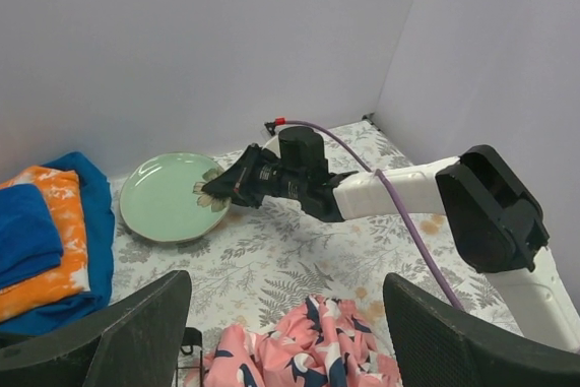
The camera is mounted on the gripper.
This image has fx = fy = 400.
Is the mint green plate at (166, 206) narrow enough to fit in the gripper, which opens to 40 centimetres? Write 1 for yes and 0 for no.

1

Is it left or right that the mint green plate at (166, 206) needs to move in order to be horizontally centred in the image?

Right

